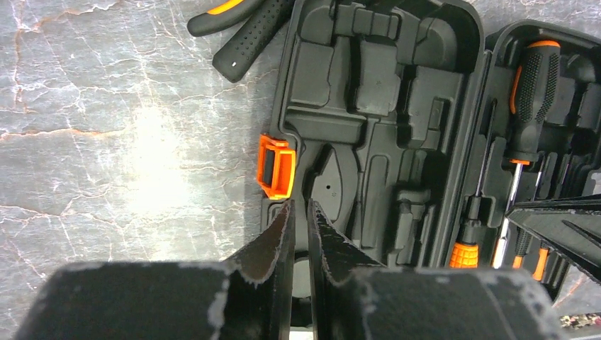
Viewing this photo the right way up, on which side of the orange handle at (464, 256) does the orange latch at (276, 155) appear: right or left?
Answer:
left
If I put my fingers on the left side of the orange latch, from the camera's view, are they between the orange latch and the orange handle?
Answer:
no
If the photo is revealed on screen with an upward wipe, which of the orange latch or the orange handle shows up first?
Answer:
the orange handle
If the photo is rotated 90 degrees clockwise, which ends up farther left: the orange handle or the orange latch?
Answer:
the orange handle
